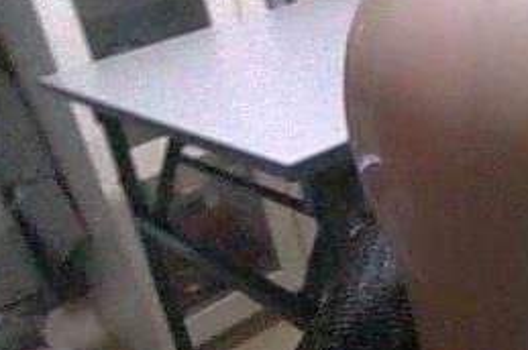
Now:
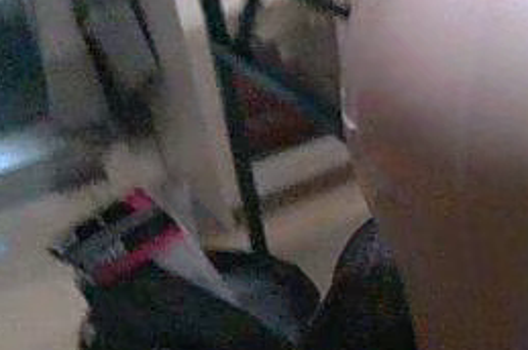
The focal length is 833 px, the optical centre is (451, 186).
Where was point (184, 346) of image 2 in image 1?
out of view
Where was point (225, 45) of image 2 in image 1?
[145, 219]
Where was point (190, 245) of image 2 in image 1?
out of view
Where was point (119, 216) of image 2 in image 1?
out of view
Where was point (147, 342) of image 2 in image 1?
out of view
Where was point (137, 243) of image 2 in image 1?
out of view
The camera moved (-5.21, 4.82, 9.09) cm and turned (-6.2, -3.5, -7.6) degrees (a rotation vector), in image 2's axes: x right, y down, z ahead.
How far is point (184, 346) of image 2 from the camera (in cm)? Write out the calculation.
Same point in image 1: out of view, so can't triangulate
Estimated depth ≈ 85.9 cm
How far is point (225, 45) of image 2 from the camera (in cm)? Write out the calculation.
Same point in image 1: (145, 219)
Lens distortion: small
With the camera's turn undone = (145, 219) rotated by (6.2, 3.5, 7.6) degrees = (205, 92)
Disparity in y = 92 - 45 = 47 px
Pixels from centre = 92 - 186 = -94 px
Depth = (focal length · move down - pixels from centre · move ahead) / disparity = (833 · 4.82 - (-94) · 9.09) / 47 = (4015.06 - (-854.46)) / 47 = 4869.52 / 47 = 103.6 cm
